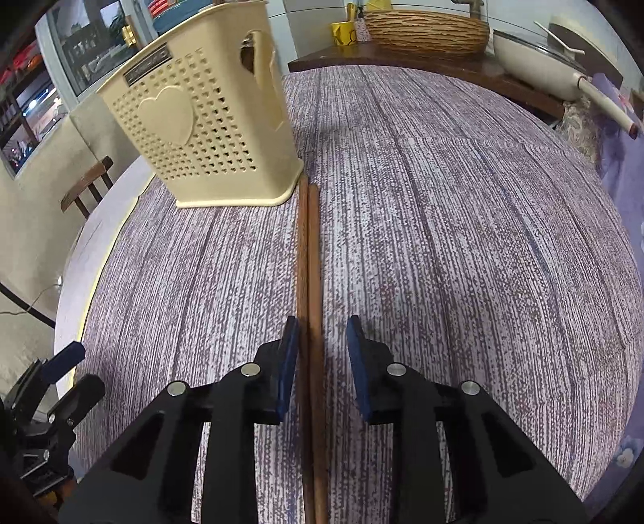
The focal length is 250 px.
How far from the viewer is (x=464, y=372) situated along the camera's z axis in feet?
0.337

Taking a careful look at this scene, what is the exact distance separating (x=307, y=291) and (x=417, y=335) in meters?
0.068

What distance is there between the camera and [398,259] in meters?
0.146

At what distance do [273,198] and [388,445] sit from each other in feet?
0.600

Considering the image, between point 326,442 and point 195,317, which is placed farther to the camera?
point 195,317

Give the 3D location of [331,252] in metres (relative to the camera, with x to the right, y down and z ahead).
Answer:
(0.006, -0.005, 0.157)

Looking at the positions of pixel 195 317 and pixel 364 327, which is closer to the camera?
pixel 364 327

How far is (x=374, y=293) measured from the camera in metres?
0.137

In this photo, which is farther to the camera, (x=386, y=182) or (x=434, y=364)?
(x=386, y=182)

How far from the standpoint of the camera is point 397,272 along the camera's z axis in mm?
142

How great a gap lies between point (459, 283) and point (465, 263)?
0.64 inches

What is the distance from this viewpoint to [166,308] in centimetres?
15.7

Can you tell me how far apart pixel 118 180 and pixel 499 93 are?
831mm

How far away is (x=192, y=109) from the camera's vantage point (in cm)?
12.1

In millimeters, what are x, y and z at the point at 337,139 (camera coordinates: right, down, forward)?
(15, -123, 232)

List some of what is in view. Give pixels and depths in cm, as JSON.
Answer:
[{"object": "cream utensil holder", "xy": [201, 121], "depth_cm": 13.1}, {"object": "purple-grey table", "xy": [463, 242], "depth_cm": 14.4}]

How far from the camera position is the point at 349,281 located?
14.4cm

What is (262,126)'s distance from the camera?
5.59 inches
